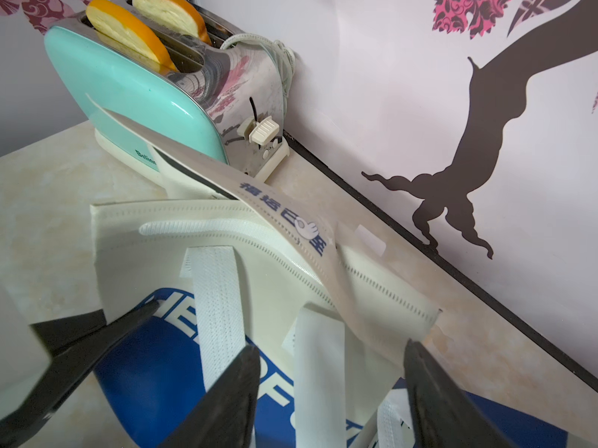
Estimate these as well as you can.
Question: Do we move right or left to line up with the toaster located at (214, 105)?
Answer: Looks like left.

Question: Up or down, in the image from the gripper's camera, to point the fingers at the toaster?
Answer: Shift up.

Question: Forward gap along the gripper's axis between gripper tips and the toaster?
Answer: I'd say 24 centimetres.

